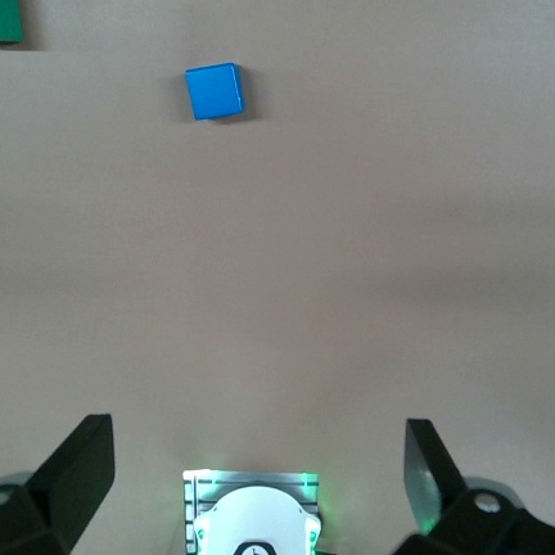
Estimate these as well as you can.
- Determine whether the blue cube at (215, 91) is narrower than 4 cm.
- No
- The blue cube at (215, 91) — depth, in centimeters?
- 50.1 cm from the camera.
